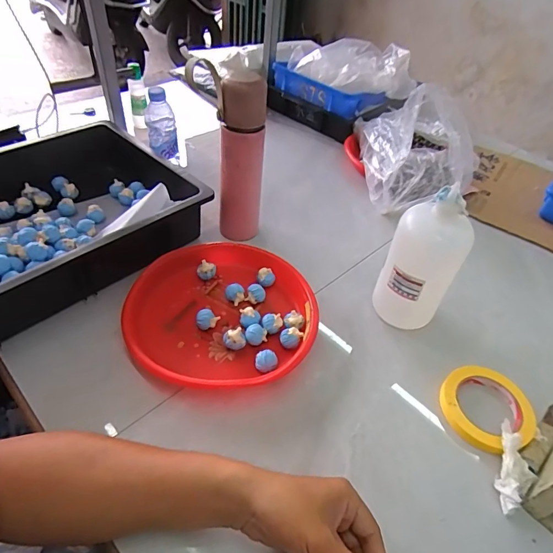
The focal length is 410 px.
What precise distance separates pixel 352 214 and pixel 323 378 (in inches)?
14.53

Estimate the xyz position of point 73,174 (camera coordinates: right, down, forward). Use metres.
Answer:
(-0.361, -0.181, 0.729)

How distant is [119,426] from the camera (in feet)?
1.492

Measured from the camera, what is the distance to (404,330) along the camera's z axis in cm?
58.7

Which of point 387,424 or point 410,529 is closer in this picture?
point 410,529

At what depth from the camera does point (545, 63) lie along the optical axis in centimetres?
173.0

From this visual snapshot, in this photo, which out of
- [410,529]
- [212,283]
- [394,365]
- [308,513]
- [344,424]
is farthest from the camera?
[212,283]

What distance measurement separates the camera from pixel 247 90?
0.526 m

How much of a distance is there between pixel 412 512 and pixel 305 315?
258 millimetres

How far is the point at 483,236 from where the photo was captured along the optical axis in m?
0.757

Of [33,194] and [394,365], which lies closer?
[394,365]

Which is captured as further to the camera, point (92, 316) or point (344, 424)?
point (92, 316)

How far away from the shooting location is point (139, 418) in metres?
0.465

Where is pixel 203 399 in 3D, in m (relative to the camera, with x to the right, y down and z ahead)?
(-0.088, 0.149, 0.494)

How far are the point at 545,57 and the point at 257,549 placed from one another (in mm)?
2118

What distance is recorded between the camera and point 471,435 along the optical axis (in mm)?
479

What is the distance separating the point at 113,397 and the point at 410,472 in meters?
0.349

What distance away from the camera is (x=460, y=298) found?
2.113ft

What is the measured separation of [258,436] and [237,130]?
0.401 meters

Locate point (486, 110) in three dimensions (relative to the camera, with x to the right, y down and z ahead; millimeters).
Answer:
(1026, -813, 2003)

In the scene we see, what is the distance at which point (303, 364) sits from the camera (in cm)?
53.3

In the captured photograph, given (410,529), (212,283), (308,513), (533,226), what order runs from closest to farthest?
(308,513), (410,529), (212,283), (533,226)

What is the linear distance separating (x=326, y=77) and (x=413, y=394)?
2.469 ft
